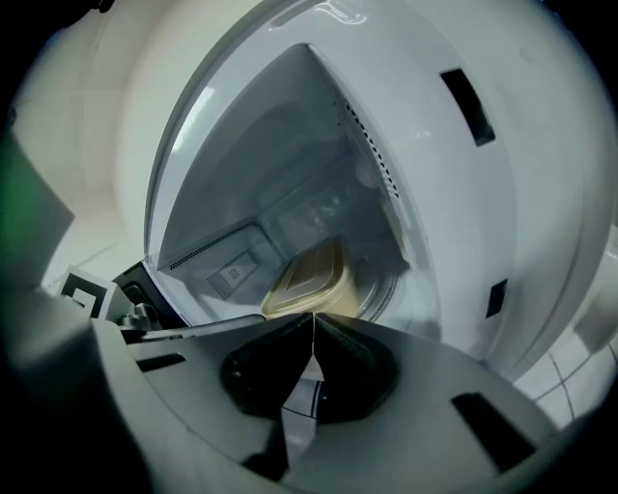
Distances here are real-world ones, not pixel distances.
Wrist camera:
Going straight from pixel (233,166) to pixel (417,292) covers 7.5 inches.
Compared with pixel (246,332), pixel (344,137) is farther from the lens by 3.1 inches.
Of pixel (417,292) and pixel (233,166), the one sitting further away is pixel (417,292).
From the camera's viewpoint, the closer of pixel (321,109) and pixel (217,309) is pixel (321,109).
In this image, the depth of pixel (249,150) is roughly 3.1 inches.
